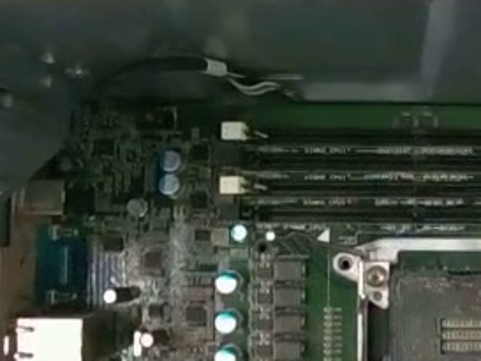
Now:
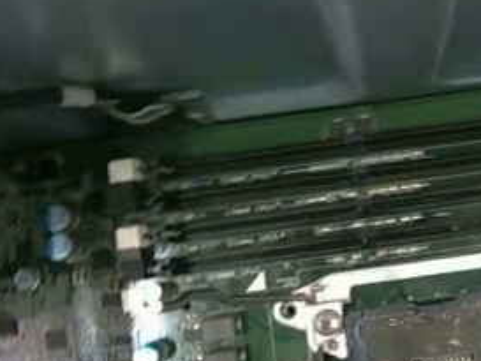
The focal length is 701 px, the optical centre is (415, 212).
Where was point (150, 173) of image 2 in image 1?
[251, 136]
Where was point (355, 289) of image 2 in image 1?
[401, 253]
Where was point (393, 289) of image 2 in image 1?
[432, 258]
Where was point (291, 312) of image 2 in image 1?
[347, 265]
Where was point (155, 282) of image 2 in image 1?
[243, 224]
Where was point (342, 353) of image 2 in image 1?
[384, 303]
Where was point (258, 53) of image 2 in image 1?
[367, 56]
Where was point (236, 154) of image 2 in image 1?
[321, 130]
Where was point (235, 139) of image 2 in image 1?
[321, 118]
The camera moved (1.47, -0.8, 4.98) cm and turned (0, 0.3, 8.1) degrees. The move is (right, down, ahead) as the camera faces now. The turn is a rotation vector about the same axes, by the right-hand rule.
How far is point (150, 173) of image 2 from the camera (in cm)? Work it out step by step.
Same point in image 1: (251, 136)
Lens distortion: small
Corrected for the turn = (251, 136) rotated by (0, -0.3, -8.1) degrees = (238, 160)
Parallax in x = 238 - 150 = 88 px
Pixels from centre = 238 - 415 = -177 px
Depth = (focal length * move right - pixels from centre * move ahead) / parallax = (701 * 1.47 - (-177) * 4.98) / 88 = (1030.47 - (-881.46)) / 88 = 1911.93 / 88 = 21.7 cm
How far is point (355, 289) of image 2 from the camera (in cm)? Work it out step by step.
Same point in image 1: (401, 253)
Lens distortion: small
Corrected for the turn = (401, 253) rotated by (0, -0.3, -8.1) degrees = (403, 255)
Parallax in x = 403 - 355 = 48 px
Pixels from centre = 403 - 415 = -12 px
Depth = (focal length * move right - pixels from centre * move ahead) / parallax = (701 * 1.47 - (-12) * 4.98) / 48 = (1030.47 - (-59.76)) / 48 = 1090.23 / 48 = 22.7 cm
